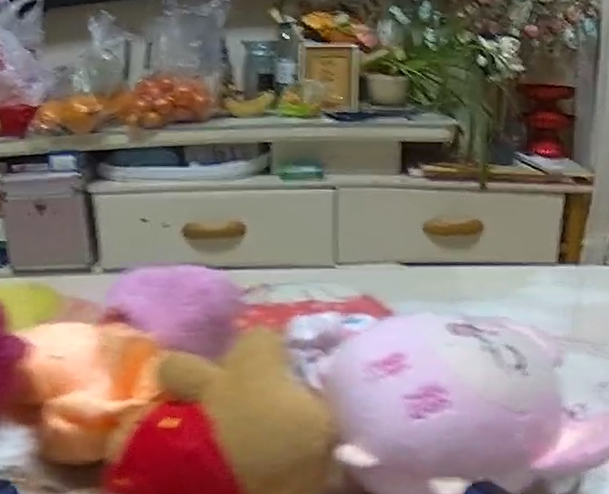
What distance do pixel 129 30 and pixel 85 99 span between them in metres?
0.295

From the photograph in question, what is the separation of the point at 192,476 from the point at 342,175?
117.6 cm

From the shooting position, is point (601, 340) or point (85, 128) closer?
point (601, 340)

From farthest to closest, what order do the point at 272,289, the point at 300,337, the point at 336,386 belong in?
the point at 272,289
the point at 300,337
the point at 336,386

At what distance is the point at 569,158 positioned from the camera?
5.025 feet

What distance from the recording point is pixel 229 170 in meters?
1.379

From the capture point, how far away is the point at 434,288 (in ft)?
1.653

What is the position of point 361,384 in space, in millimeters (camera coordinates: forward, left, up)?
(261, -23, -54)

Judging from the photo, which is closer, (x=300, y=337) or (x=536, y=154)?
(x=300, y=337)

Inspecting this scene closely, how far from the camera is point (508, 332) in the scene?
286mm

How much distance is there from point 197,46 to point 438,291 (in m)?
0.979

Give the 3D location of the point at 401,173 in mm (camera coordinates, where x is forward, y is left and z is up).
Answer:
(1411, -207, 158)

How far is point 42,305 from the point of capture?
472 mm

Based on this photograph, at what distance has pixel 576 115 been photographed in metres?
1.534

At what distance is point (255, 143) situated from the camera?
1.411 metres

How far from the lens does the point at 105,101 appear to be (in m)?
1.323

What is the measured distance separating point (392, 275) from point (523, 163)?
3.459 feet

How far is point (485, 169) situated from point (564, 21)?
0.419 metres

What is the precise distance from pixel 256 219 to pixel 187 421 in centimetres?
112.8

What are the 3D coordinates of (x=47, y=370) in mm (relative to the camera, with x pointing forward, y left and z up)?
(290, 119, -56)

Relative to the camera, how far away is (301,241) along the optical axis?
139.1 centimetres

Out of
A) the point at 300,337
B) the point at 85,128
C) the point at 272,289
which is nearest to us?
the point at 300,337

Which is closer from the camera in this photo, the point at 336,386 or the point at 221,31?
the point at 336,386
